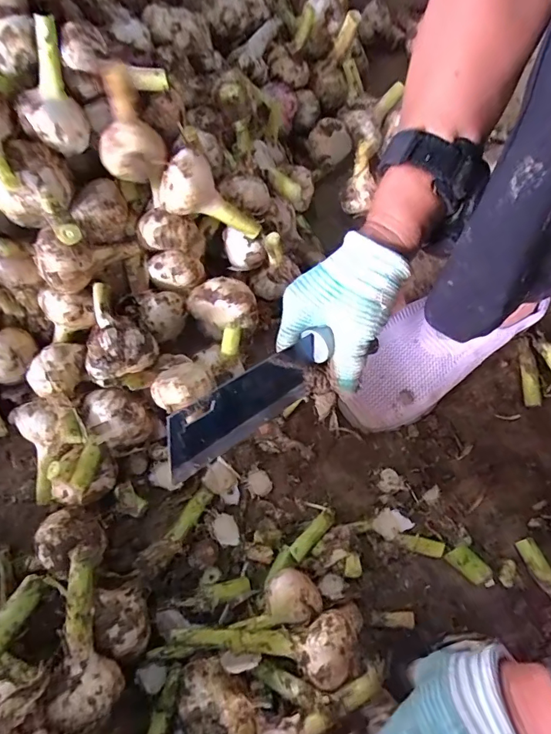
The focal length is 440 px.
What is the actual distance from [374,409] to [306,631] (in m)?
0.19

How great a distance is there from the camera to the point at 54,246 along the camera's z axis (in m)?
0.35

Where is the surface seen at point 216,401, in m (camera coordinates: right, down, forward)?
(-0.034, 0.021, 0.256)

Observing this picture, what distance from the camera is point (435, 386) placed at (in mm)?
392

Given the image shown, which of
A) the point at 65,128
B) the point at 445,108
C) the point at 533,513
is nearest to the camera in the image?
the point at 445,108

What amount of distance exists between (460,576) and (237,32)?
618 millimetres

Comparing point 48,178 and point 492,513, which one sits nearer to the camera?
point 48,178

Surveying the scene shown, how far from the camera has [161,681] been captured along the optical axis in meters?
0.34

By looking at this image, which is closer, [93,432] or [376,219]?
[376,219]

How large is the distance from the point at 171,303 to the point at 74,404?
0.12 meters

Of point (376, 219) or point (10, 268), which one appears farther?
point (10, 268)

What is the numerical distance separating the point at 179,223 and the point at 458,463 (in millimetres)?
337

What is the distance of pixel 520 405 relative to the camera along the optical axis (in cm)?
42.9

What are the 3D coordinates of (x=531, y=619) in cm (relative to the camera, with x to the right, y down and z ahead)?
(21.5, 21.3, 34.8)

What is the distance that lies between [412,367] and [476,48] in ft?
0.75

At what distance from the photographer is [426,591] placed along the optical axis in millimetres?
360

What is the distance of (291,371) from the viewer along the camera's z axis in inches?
11.94

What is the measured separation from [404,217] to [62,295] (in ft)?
0.94

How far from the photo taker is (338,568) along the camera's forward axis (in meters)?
0.36

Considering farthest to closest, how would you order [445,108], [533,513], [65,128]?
[533,513] > [65,128] > [445,108]

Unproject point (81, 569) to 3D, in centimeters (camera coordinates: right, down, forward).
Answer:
(-13.0, 13.7, 29.1)

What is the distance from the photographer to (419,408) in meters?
0.40

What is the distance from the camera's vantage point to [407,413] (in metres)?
0.40
